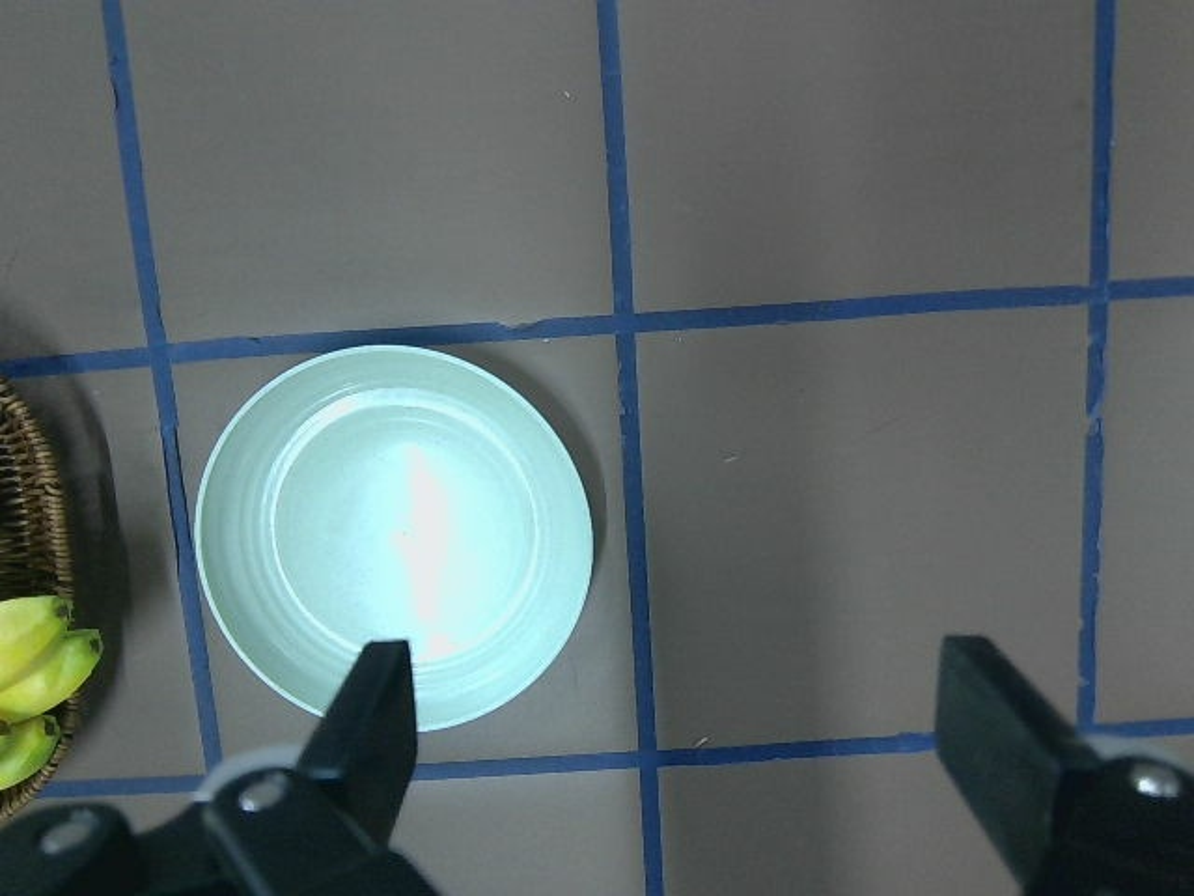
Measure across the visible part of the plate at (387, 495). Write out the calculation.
True size ≈ 19.8 cm
Edges: (198, 506), (590, 563)
Apparent size = √((590 - 198)² + (563 - 506)²) = 396 px
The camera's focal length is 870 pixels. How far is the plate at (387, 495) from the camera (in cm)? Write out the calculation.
Depth = focal length × true size / apparent size = 870 × 19.8 / 396 = 43.5 cm
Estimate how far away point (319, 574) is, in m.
0.456
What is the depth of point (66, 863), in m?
0.088
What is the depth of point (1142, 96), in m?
0.426
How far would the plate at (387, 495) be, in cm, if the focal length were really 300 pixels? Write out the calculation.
Depth = focal length × true size / apparent size = 300 × 19.8 / 396 = 15.0 cm
